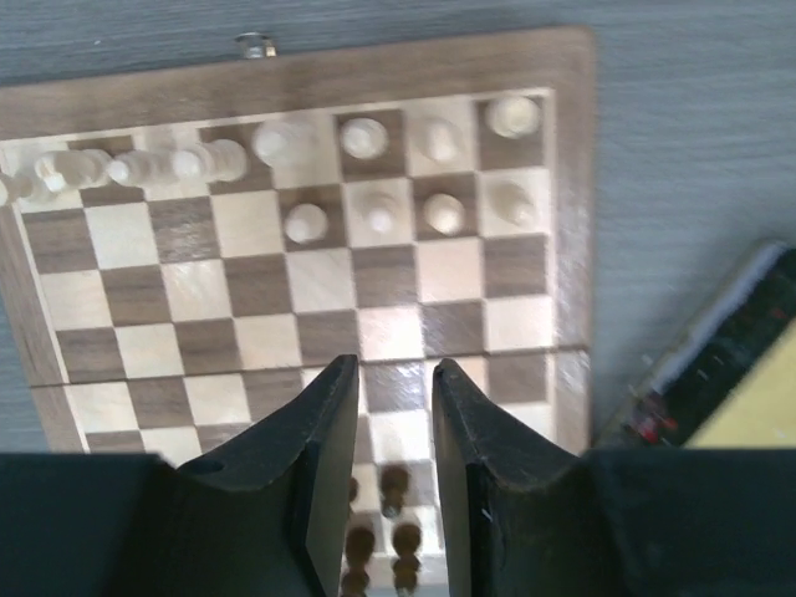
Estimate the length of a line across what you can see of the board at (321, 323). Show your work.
True size ~ 28.5 cm
Endpoints: (22, 355), (587, 296)
Apparent size = sqrt((587 - 22)**2 + (355 - 296)**2) = 568 px
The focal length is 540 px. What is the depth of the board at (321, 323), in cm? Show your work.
Depth = focal length * true size / apparent size = 540 * 28.5 / 568 = 27.1 cm
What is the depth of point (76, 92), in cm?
23.5
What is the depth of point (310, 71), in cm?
23.0
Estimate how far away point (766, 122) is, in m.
0.25
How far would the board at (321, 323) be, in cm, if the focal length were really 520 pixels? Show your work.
Depth = focal length * true size / apparent size = 520 * 28.5 / 568 = 26.1 cm
